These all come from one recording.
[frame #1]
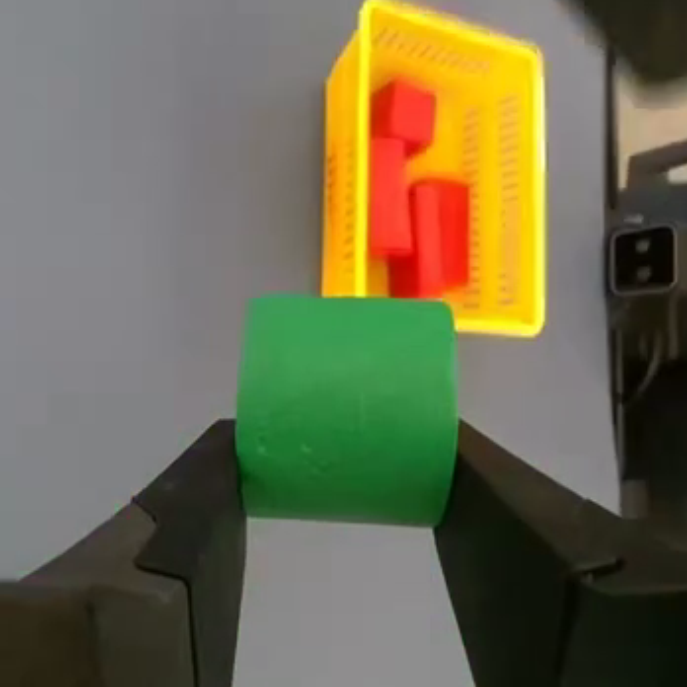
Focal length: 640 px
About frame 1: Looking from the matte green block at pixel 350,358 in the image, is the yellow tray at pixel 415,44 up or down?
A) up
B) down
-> A
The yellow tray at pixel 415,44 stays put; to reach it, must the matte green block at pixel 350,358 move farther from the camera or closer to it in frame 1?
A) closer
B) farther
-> B
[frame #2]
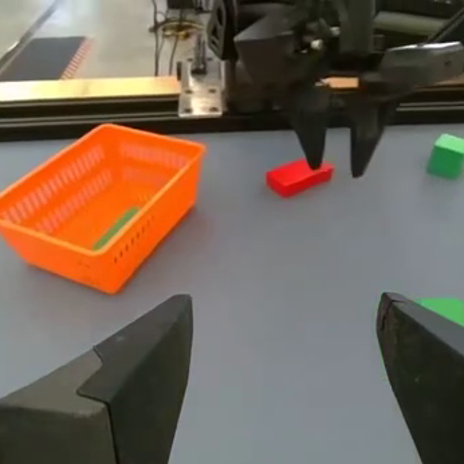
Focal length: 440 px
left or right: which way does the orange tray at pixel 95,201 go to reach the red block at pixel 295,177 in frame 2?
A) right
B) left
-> A
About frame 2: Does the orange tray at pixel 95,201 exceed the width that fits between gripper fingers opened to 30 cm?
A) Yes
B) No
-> B
